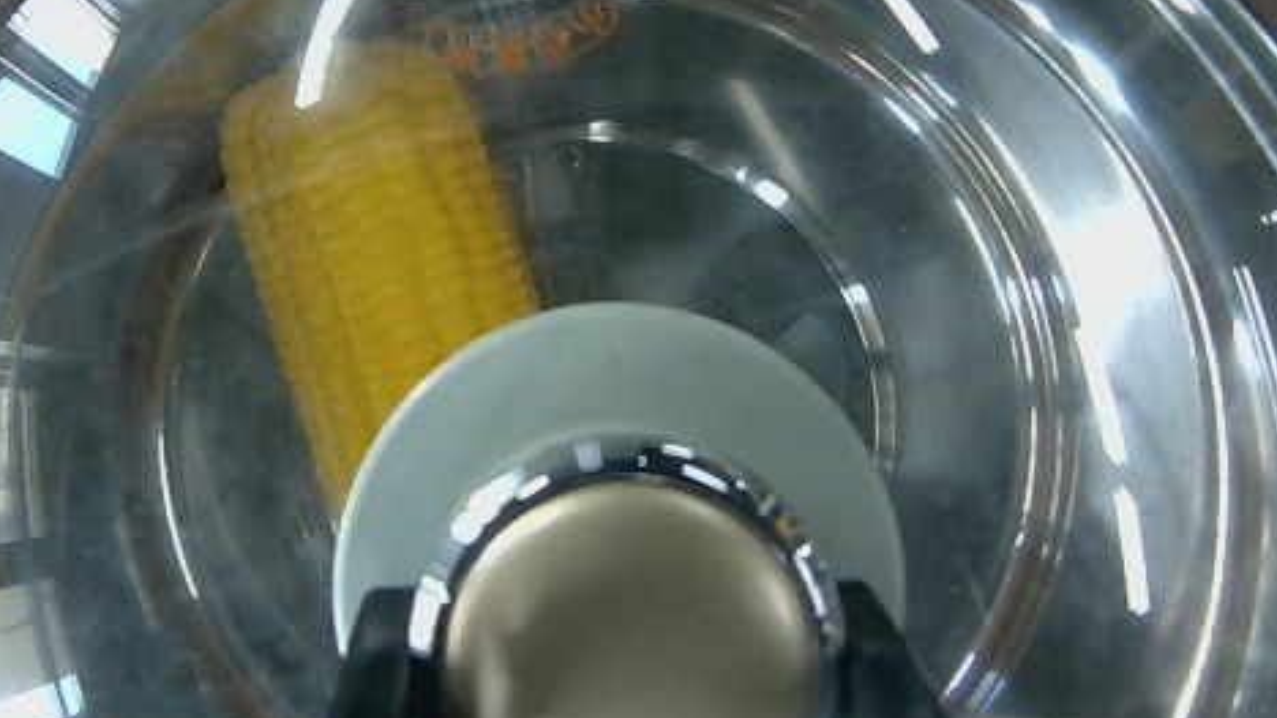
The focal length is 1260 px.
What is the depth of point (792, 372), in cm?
15.7
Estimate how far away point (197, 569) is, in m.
0.228
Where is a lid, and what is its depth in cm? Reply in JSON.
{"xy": [497, 25], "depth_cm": 21.7}
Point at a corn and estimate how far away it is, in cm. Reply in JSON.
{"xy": [377, 230], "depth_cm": 22.4}
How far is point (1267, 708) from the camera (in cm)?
19.3
